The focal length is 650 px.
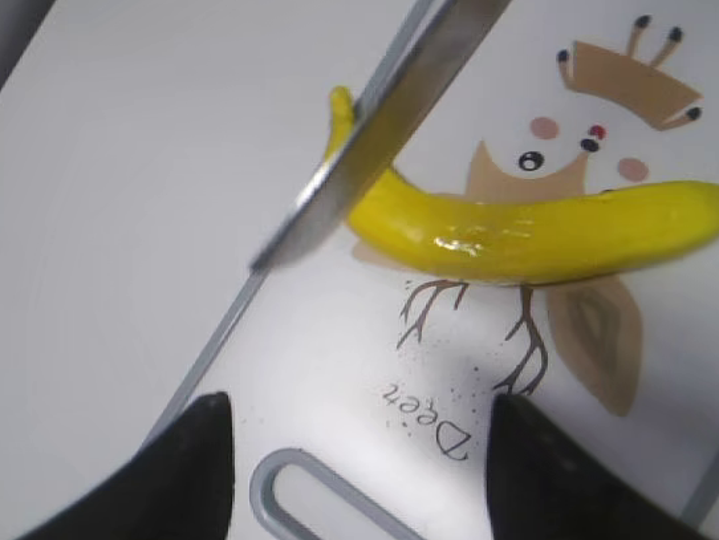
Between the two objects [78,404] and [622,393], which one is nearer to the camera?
[622,393]

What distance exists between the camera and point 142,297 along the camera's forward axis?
345 mm

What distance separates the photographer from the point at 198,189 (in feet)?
1.141

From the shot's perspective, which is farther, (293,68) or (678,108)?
(293,68)

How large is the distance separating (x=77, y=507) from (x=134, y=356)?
273mm

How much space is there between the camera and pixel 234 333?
0.326 metres

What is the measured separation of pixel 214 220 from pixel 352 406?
4.79 inches

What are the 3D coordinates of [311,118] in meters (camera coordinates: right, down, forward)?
(-0.025, -0.079, 0.340)

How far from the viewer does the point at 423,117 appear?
325 millimetres

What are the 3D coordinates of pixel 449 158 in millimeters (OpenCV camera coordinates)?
(44, -55, 320)

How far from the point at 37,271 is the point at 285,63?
0.179 meters

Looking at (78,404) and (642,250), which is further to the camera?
(78,404)

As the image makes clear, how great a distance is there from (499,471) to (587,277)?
0.191 meters

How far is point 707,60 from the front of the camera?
0.302 meters

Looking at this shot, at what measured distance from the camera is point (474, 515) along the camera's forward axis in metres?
0.289

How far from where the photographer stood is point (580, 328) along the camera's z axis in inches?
11.49

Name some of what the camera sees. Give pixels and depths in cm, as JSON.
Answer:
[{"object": "blade", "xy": [384, 118], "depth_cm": 32.2}]

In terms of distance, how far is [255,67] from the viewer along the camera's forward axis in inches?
13.85
